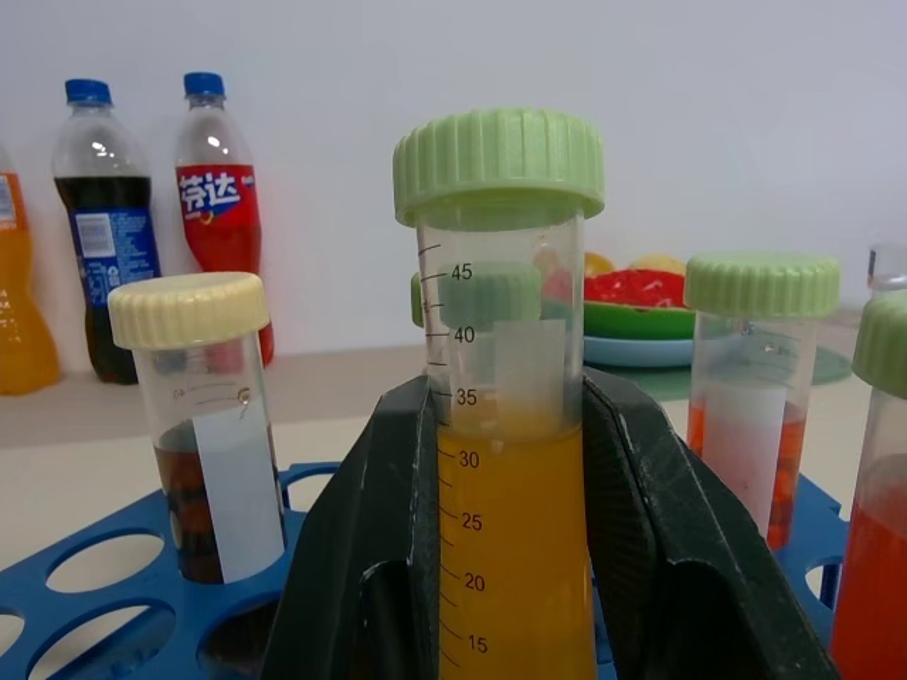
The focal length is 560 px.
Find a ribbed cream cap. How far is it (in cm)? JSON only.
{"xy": [172, 312], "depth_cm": 12.4}
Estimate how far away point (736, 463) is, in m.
0.14
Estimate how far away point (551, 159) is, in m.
0.08
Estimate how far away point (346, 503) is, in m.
0.07
